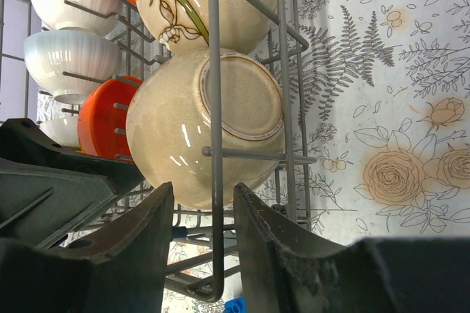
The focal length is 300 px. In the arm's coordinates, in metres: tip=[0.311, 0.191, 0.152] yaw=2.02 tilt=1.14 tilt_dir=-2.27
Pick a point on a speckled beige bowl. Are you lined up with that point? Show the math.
Speckled beige bowl: at (184, 143)
Where the gripper would land if lowered vertically: (316, 186)
Offset right in the image ~ -0.017 m
Offset up in the image ~ 0.026 m
Image right, in the arm's axes = (cos(yaw), sin(yaw)) = (cos(2.02), sin(2.02)) = (-0.434, 0.901)
Image up, in the arm's axes = (-sin(yaw), cos(yaw)) = (-0.901, -0.434)
Move = offset right * image right + offset up * image up = -0.017 * (-0.434, 0.901) + 0.026 * (-0.901, -0.434) = (-0.016, -0.027) m
Goal = tip + move = (0.311, 0.191) + (-0.016, -0.027) = (0.295, 0.164) m
Length of the move = sqrt((-0.016)**2 + (-0.027)**2) = 0.031 m
Lined up (within 0.02 m)? 0.031 >= 0.02, so no
